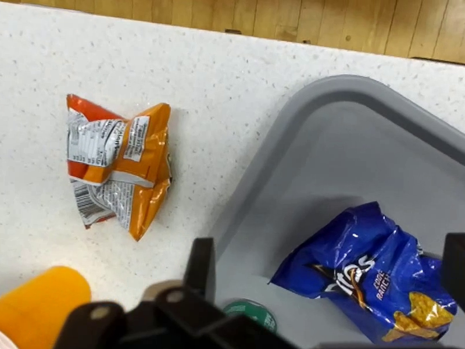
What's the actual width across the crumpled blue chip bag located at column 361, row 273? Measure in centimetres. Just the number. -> 12.1
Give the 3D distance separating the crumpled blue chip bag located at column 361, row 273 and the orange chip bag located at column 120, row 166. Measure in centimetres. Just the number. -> 21.0
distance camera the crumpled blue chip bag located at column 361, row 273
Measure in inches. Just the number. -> 13.2
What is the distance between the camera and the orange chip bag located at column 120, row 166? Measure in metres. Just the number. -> 0.342
